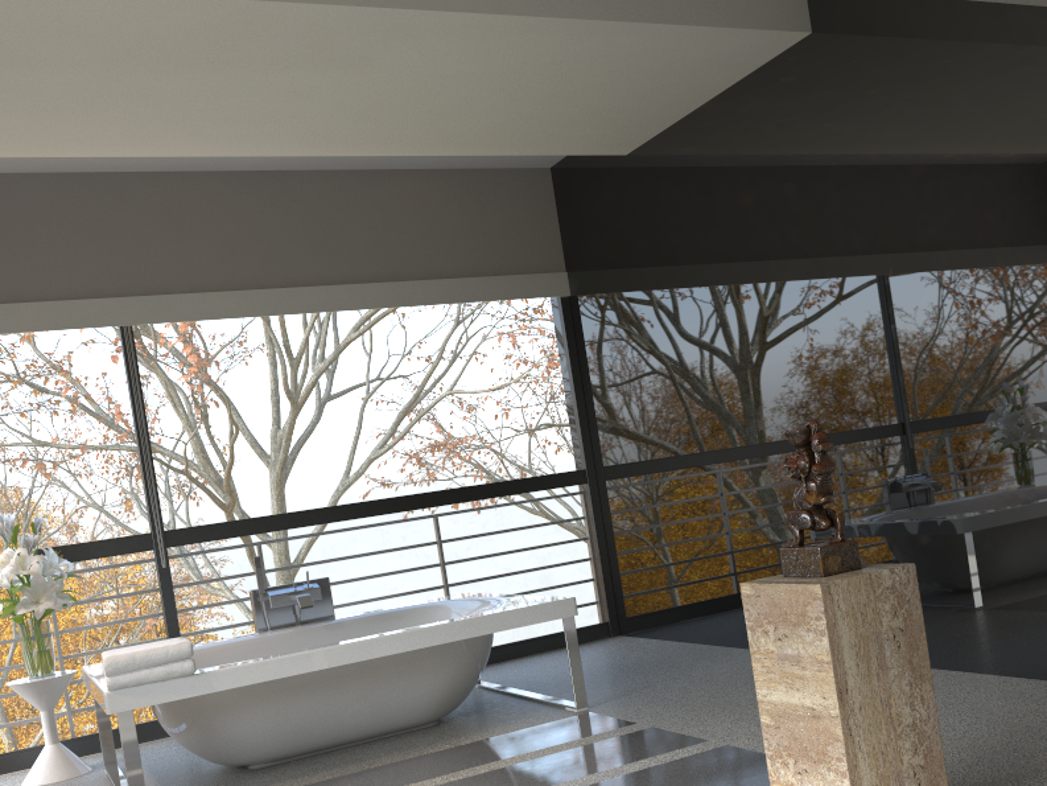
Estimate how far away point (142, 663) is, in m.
4.43
